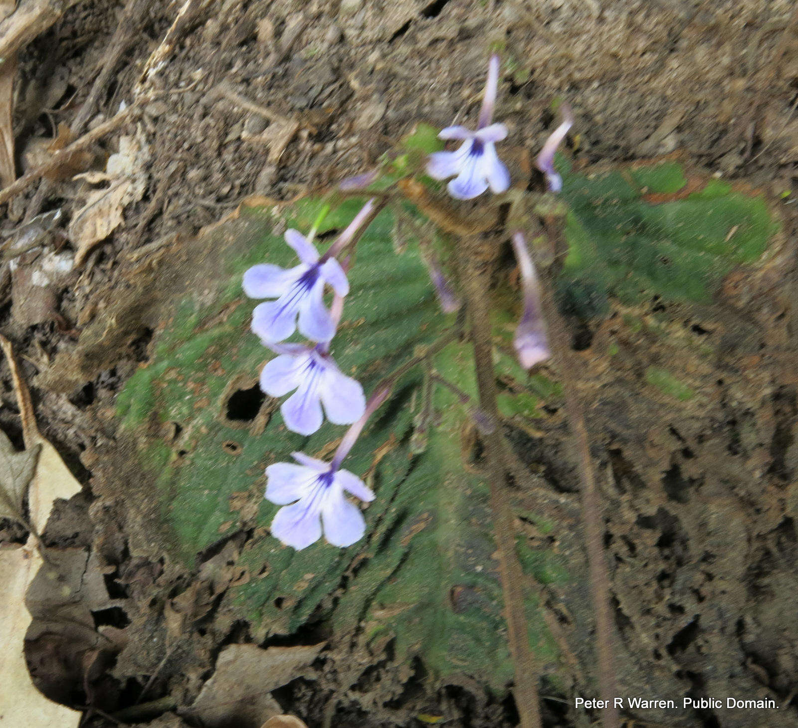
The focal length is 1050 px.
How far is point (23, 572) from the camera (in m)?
0.23
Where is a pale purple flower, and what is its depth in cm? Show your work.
Location: (321, 494)
Edge pixels: (287, 545), (386, 387)
Size in the image = √((386 − 287)² + (545 − 387)²) = 186 px
Real size ≈ 3.4 cm
Distance = focal length × real size / size in the image = 1050 × 3.4 / 186 = 19.2 cm
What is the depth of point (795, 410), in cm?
21.3
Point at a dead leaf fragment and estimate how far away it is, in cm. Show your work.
Location: (110, 196)
Edge pixels: (75, 264), (142, 137)
Size in the image = √((142 − 75)² + (264 − 137)²) = 144 px
Real size ≈ 3.1 cm
Distance = focal length × real size / size in the image = 1050 × 3.1 / 144 = 22.6 cm
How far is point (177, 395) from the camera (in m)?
0.21
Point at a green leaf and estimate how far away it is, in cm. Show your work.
Location: (413, 491)
Edge pixels: (205, 244), (497, 686)
Size in the image = √((497 − 205)² + (686 − 244)²) = 530 px
Real size ≈ 11.1 cm
Distance = focal length × real size / size in the image = 1050 × 11.1 / 530 = 22.0 cm
